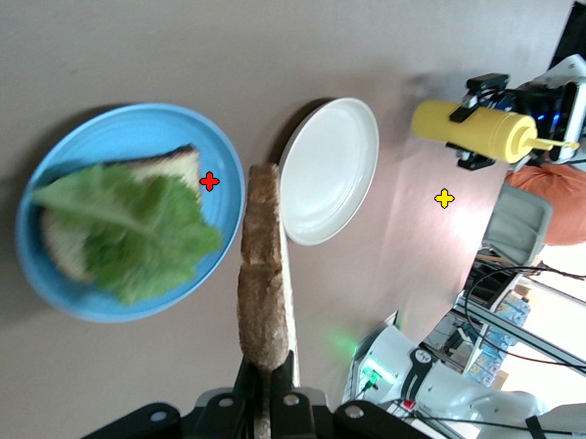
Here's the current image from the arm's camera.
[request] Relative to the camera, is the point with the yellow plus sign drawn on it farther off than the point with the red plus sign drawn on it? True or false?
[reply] True
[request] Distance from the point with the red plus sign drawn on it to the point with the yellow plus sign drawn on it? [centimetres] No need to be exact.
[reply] Best guess: 73 cm.
